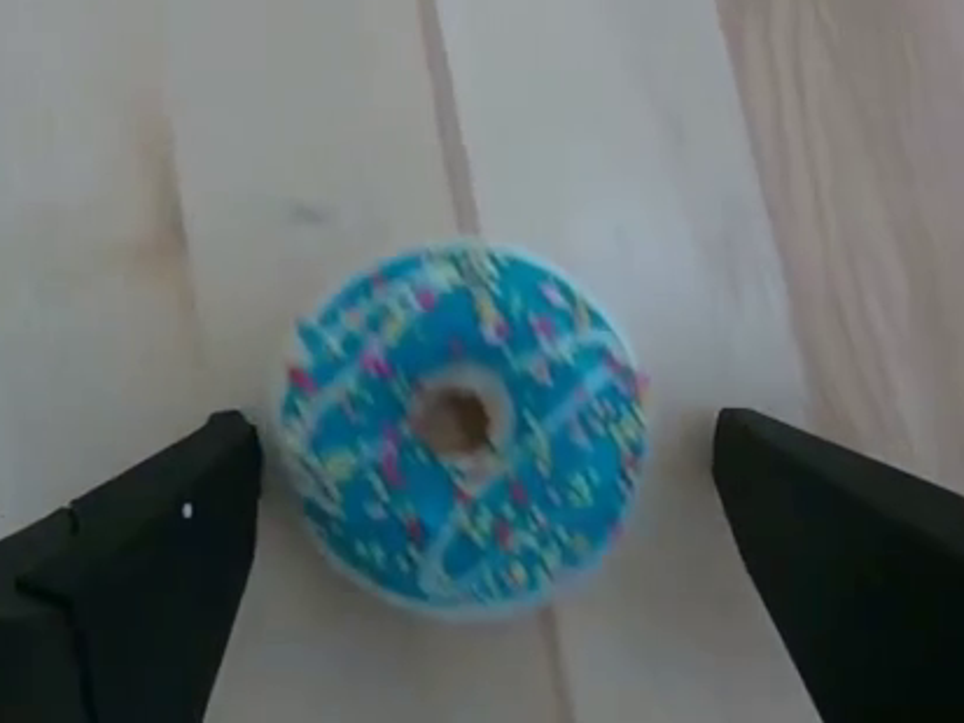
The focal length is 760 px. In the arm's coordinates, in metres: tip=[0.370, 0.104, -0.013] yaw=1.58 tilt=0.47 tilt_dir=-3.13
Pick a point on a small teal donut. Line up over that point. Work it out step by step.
Small teal donut: pixel (465, 528)
Going straight down, the gripper lands at: (491, 441)
Gap right in the picture ≈ -0.005 m
Gap up in the picture ≈ -0.009 m
Picture right, in the arm's axes = (cos(yaw), sin(yaw)) = (cos(1.58), sin(1.58)) = (-0.009, 1.000)
Picture up, in the arm's axes = (-sin(yaw), cos(yaw)) = (-1.000, -0.009)
Move = gap right × picture right + gap up × picture up = -0.005 × (-0.009, 1.000) + (-0.009) × (-1.000, -0.009) = (0.009, -0.005) m
Target = tip + move = (0.370, 0.104) + (0.009, -0.005) = (0.379, 0.099) m
Length of the move = √(0.009² + (-0.005)²) = 0.010 m
Already lined up (within 0.02 m)? 0.010 < 0.02, so yes
